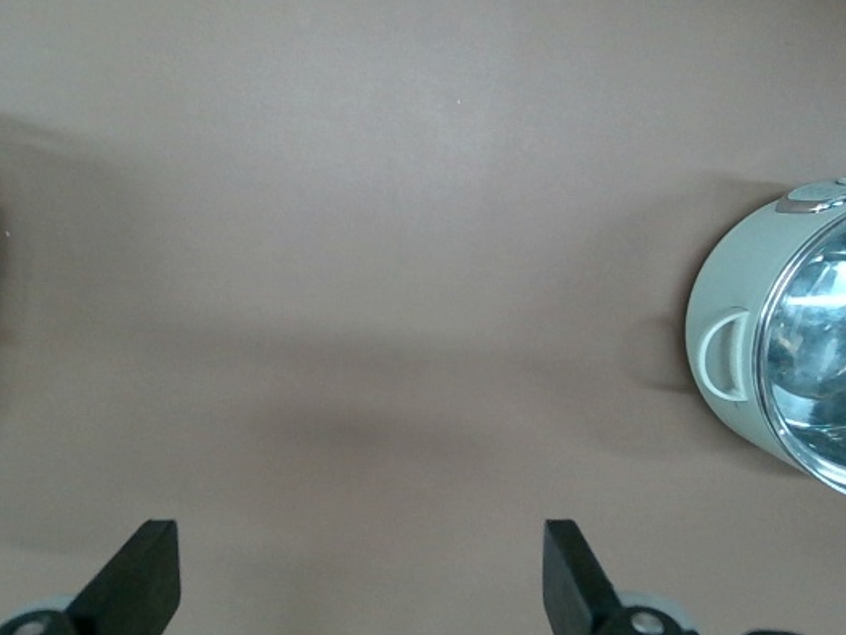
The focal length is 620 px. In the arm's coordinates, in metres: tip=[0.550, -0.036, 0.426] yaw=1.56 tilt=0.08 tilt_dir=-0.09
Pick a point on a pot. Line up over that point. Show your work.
Pot: at (726, 307)
Going straight down, the gripper lands at: (392, 288)
Gap right in the image ≈ 0.273 m
Gap up in the image ≈ -0.007 m
Image right, in the arm's axes = (cos(yaw), sin(yaw)) = (cos(1.56), sin(1.56)) = (0.011, 1.000)
Image up, in the arm's axes = (-sin(yaw), cos(yaw)) = (-1.000, 0.011)
Move = gap right × image right + gap up × image up = 0.273 × (0.011, 1.000) + (-0.007) × (-1.000, 0.011) = (0.010, 0.273) m
Goal = tip + move = (0.550, -0.036) + (0.010, 0.273) = (0.560, 0.237) m
Length of the move = √(0.010² + 0.273²) = 0.273 m
Already lined up (within 0.02 m)? 0.273 ≥ 0.02, so no
